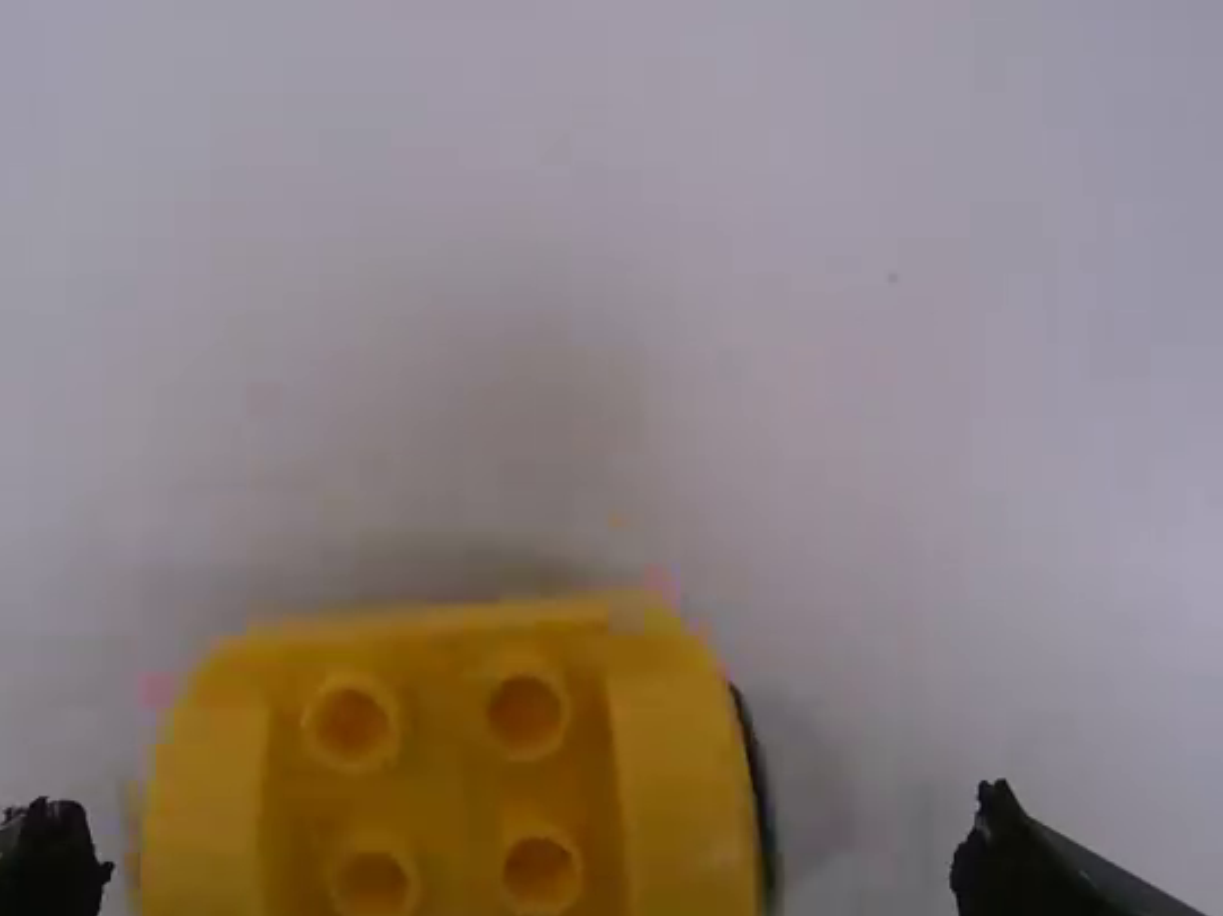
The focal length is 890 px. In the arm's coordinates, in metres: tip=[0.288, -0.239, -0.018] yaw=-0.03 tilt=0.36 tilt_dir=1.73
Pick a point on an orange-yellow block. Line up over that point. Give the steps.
Orange-yellow block: pixel (450, 833)
Where the gripper would land: (523, 856)
Offset right in the image: about -0.006 m
Offset up in the image: about 0.009 m
Image right, in the arm's axes = (cos(yaw), sin(yaw)) = (cos(-0.03), sin(-0.03)) = (1.000, -0.030)
Image up, in the arm's axes = (-sin(yaw), cos(yaw)) = (0.030, 1.000)
Move = offset right * image right + offset up * image up = -0.006 * (1.000, -0.030) + 0.009 * (0.030, 1.000) = (-0.006, 0.009) m
Target = tip + move = (0.288, -0.239) + (-0.006, 0.009) = (0.282, -0.230) m
Length of the move = sqrt((-0.006)^2 + 0.009^2) = 0.011 m
Lined up before the move (within 0.02 m)? 0.011 < 0.02, so yes
